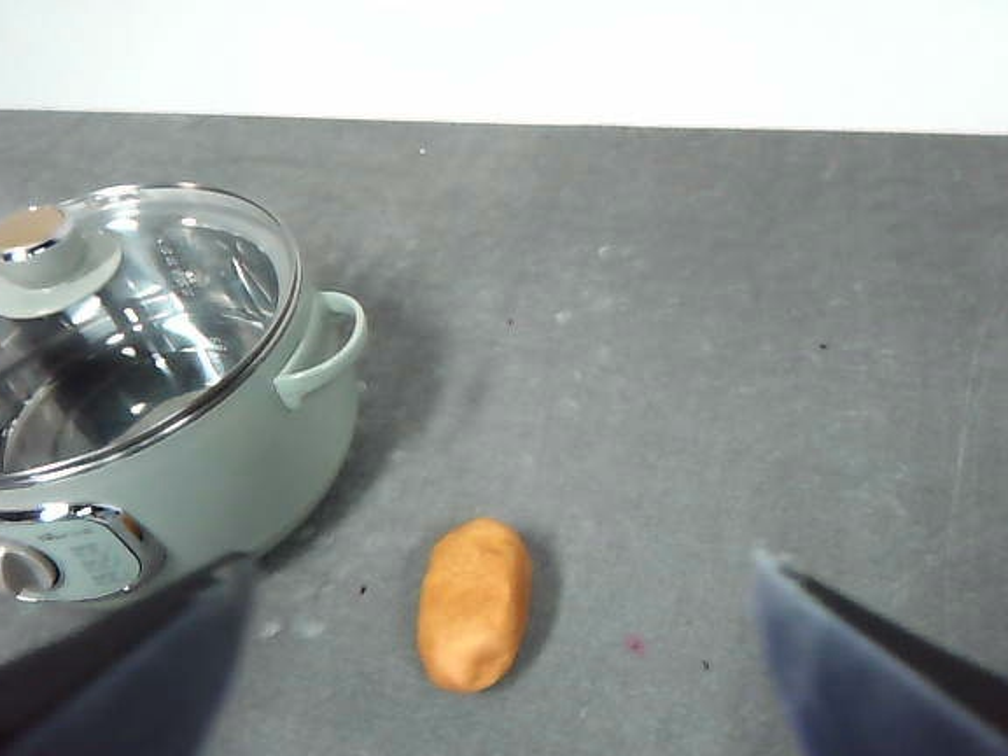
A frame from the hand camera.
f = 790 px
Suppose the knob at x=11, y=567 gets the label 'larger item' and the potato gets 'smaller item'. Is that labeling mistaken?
yes
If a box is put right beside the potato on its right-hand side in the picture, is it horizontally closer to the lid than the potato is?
no
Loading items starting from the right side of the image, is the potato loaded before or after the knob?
before
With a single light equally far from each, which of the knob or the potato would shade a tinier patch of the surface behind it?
the knob
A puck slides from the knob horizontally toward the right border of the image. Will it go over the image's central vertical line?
yes
